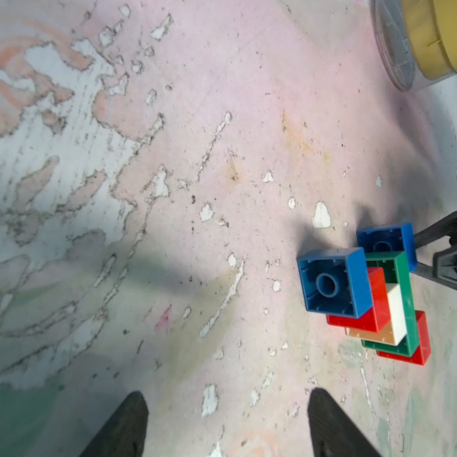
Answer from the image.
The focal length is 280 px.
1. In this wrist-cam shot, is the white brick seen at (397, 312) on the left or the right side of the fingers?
right
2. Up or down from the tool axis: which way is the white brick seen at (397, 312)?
down
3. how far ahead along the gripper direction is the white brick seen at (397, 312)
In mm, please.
71 millimetres
